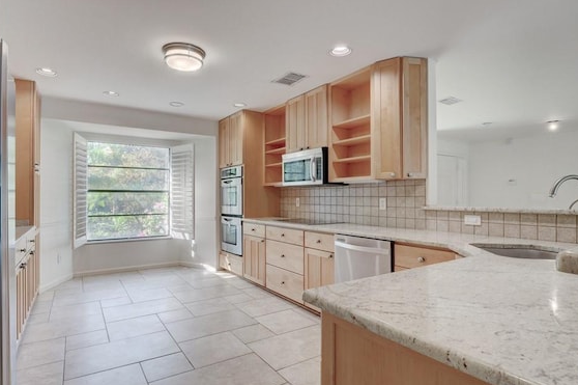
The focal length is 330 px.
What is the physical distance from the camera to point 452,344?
640 mm

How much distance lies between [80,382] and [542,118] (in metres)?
6.76

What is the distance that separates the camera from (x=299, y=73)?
3.31m

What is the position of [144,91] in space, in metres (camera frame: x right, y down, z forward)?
(-1.71, -1.19, 3.79)

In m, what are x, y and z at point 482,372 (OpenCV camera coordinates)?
(0.33, 0.31, 0.57)

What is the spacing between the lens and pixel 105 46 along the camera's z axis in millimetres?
2620

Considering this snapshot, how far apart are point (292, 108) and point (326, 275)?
7.05 feet

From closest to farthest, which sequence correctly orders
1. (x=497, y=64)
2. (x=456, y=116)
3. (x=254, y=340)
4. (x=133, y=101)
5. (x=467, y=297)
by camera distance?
1. (x=467, y=297)
2. (x=254, y=340)
3. (x=497, y=64)
4. (x=133, y=101)
5. (x=456, y=116)

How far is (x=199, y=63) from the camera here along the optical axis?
2778mm

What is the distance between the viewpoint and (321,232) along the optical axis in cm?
325

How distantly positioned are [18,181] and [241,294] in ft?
9.09

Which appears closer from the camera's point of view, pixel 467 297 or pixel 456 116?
pixel 467 297

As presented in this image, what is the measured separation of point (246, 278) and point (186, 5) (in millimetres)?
3492

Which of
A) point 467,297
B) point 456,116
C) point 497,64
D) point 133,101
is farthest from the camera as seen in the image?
point 456,116

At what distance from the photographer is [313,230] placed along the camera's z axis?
10.9 ft

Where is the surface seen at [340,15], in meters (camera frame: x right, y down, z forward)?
(0.34, -1.20, 2.22)

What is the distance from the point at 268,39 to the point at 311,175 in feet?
5.14

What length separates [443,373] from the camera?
65 centimetres

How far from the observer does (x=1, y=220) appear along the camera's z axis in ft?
3.97

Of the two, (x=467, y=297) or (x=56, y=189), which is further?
(x=56, y=189)

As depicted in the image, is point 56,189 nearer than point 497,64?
No

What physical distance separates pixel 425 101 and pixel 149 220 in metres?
4.60

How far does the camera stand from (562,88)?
3955mm
